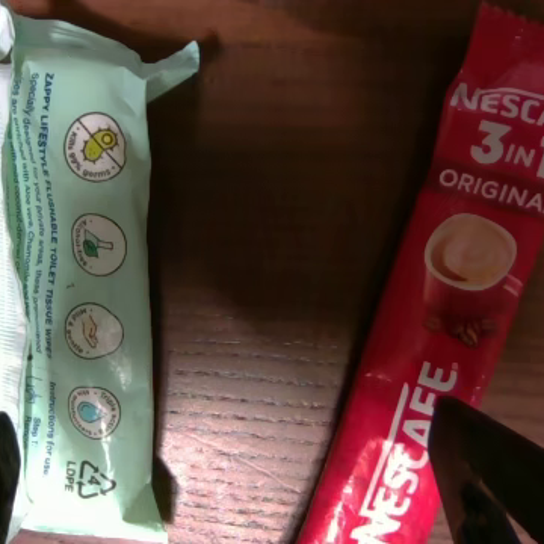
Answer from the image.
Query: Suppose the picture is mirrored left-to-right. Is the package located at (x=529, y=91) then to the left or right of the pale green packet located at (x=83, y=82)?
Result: left
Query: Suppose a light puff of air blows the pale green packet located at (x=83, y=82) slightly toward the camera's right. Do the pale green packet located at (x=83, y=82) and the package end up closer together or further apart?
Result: closer together
